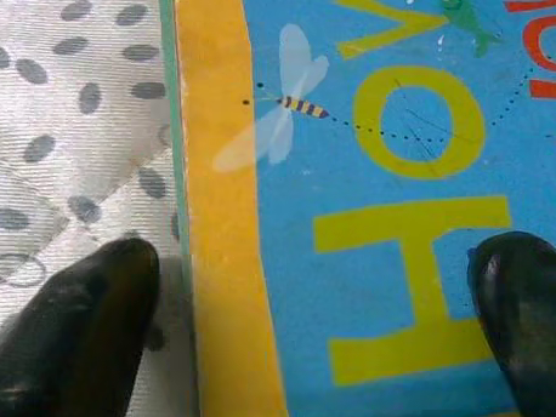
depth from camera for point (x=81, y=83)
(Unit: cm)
12.7

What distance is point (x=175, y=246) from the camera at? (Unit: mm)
107

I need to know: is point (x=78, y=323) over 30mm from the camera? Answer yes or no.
yes

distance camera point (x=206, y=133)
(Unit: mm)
107

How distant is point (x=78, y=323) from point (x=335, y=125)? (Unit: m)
0.067

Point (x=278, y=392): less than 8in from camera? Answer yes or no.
yes

